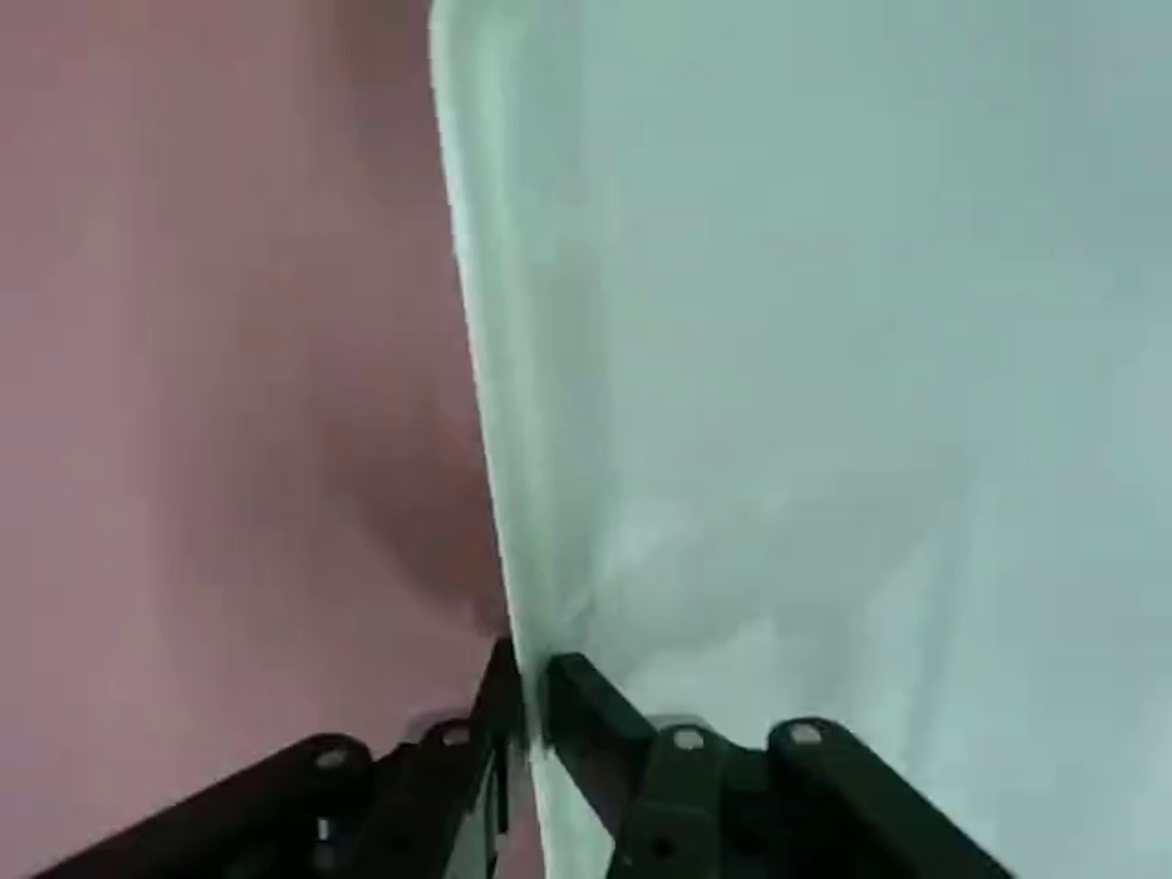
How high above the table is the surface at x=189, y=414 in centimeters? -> 0.0 cm
